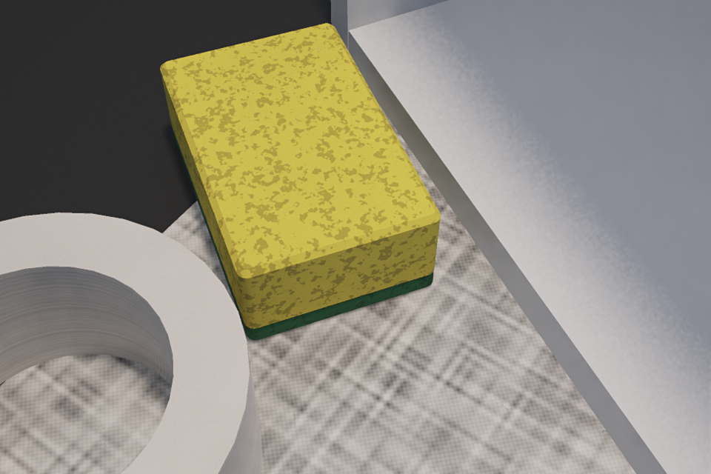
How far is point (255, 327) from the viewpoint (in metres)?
0.306

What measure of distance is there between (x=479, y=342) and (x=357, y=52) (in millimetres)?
137

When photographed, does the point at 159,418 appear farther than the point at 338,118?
No

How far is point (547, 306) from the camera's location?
30.2cm

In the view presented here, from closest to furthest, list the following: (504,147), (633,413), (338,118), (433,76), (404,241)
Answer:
(633,413), (404,241), (338,118), (504,147), (433,76)

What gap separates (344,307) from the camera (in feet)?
1.038

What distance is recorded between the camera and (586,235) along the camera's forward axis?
1.051 feet

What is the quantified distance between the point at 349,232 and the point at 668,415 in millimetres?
109

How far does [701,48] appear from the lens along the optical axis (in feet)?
1.246

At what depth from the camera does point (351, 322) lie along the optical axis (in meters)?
0.317

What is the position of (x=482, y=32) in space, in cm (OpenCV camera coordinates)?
(5.2, -8.3, 38.5)

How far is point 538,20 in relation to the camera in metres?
0.390

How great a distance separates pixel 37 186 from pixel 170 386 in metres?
0.104

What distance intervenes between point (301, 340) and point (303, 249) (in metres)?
0.039

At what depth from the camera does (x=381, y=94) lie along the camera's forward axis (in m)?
0.376

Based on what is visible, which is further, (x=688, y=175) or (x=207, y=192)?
(x=688, y=175)

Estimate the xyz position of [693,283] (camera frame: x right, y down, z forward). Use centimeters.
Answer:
(11.0, 1.5, 30.8)

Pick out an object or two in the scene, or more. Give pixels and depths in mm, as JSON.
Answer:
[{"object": "sponge", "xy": [299, 179], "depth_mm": 306}]
